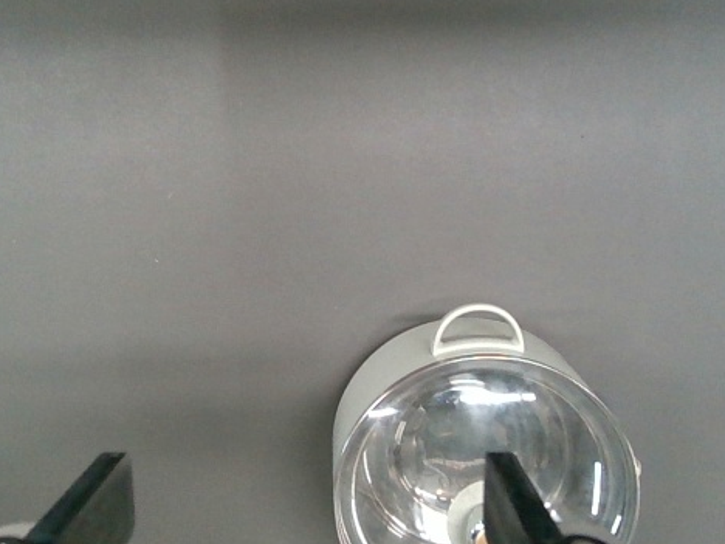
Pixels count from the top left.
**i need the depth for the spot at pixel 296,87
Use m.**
0.556 m

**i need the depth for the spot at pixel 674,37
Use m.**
0.558 m

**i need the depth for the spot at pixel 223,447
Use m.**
0.606 m

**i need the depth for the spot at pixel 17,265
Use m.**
0.574 m

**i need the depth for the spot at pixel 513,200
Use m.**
0.577 m

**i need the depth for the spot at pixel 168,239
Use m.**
0.574 m

